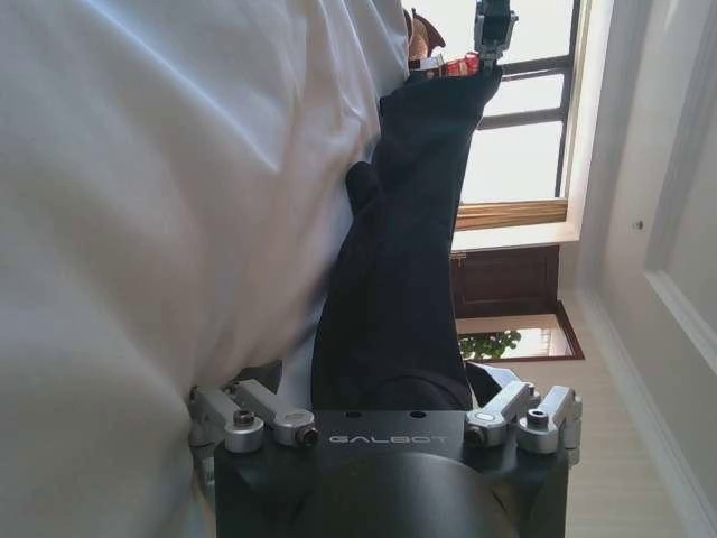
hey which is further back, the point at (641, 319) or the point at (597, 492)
Probably the point at (641, 319).
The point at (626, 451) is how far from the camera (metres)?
That's 3.62 m.
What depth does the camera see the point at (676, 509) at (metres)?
I'd estimate 3.22 m.
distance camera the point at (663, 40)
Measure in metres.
The point at (663, 40) sits about 3.26 m away.
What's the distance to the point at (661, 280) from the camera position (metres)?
It's about 3.72 m away.
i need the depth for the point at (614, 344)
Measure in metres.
Close to 4.51 m.
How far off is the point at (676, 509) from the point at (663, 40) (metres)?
3.48 m or so.
